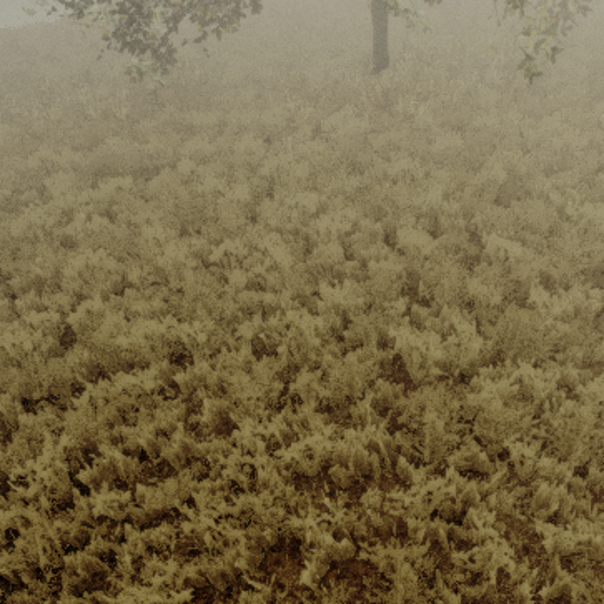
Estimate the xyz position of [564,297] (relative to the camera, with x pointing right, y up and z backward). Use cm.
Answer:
(312, 4, -619)

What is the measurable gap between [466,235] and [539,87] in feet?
25.1

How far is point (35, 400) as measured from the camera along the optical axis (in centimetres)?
626

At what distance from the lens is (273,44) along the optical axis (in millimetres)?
18480

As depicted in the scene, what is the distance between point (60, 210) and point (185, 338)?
4829mm

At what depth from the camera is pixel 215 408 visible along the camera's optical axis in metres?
5.54

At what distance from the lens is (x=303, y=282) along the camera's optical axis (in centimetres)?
690

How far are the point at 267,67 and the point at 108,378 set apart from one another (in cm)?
1236

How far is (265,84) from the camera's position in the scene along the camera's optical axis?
1502 cm

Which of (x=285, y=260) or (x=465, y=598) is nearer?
(x=465, y=598)

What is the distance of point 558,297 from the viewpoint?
21.3 ft

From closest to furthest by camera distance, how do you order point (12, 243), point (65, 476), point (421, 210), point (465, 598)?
1. point (465, 598)
2. point (65, 476)
3. point (421, 210)
4. point (12, 243)

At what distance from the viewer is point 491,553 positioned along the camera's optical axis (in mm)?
3928

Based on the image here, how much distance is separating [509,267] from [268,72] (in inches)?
391

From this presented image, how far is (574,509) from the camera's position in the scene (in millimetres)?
3831

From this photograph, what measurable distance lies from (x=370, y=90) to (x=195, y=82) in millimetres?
5067

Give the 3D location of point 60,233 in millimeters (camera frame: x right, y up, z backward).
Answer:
(-3897, 1026, -9235)

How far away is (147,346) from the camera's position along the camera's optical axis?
611 centimetres

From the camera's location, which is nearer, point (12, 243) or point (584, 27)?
point (12, 243)

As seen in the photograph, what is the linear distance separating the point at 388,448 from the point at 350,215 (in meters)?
4.47

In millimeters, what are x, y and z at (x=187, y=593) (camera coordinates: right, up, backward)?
(-804, -2042, -3514)

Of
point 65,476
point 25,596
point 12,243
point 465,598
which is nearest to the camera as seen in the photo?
point 465,598

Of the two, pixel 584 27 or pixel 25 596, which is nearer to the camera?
pixel 25 596
